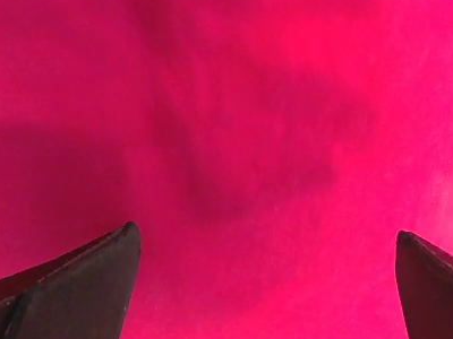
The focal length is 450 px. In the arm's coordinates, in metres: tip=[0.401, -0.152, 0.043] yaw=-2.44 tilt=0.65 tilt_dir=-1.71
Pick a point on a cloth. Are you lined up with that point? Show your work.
Cloth: at (281, 89)
Spot straight below the gripper: (232, 202)
Error right in the image: about 0.020 m
Error up in the image: about 0.042 m
Image right, in the arm's axes = (cos(yaw), sin(yaw)) = (cos(-2.44), sin(-2.44)) = (-0.764, -0.645)
Image up, in the arm's axes = (-sin(yaw), cos(yaw)) = (0.645, -0.764)
Move = error right * image right + error up * image up = 0.020 * (-0.764, -0.645) + 0.042 * (0.645, -0.764) = (0.012, -0.045) m
Goal = tip + move = (0.401, -0.152) + (0.012, -0.045) = (0.413, -0.197) m
Length of the move = sqrt(0.012^2 + (-0.045)^2) = 0.047 m
Lined up (within 0.02 m)? 0.047 >= 0.02, so no
